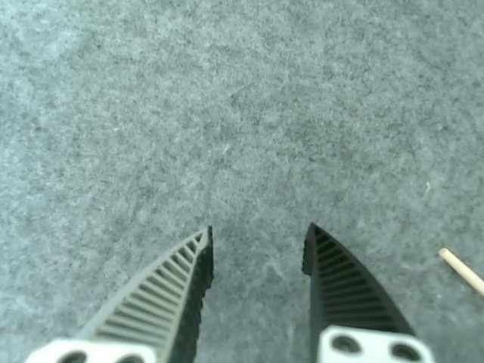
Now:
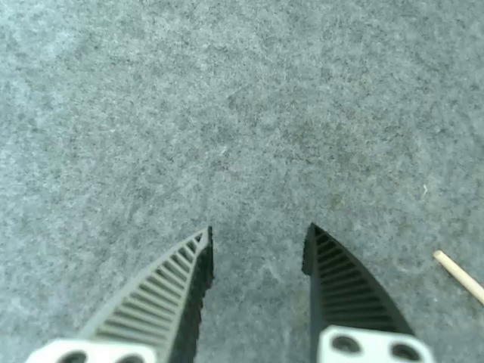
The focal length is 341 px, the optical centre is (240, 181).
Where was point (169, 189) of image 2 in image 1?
[172, 187]
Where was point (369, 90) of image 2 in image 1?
[371, 88]
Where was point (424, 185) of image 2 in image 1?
[427, 182]
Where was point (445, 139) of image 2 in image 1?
[448, 136]
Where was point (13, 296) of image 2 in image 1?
[18, 295]
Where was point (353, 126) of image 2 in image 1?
[355, 124]
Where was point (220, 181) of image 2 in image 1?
[223, 179]
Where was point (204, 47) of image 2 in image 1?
[206, 46]
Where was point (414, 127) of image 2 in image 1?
[416, 124]
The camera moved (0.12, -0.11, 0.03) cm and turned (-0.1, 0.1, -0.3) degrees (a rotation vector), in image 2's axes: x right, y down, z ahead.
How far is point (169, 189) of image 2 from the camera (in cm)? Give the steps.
Same point in image 1: (172, 187)
Lens distortion: small
Without the rotation = (172, 187) rotated by (0.1, -0.1, 0.3) degrees = (171, 186)
Shift in y = 186 - 189 = -3 px, too small to triangulate
Depth ≈ 14.7 cm
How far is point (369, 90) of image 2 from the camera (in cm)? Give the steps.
Same point in image 1: (371, 88)
Lens distortion: small
Without the rotation = (371, 88) rotated by (0.1, -0.1, 0.3) degrees = (371, 88)
Shift in x = 371 - 369 = 2 px, too small to triangulate
Depth ≈ 17.4 cm
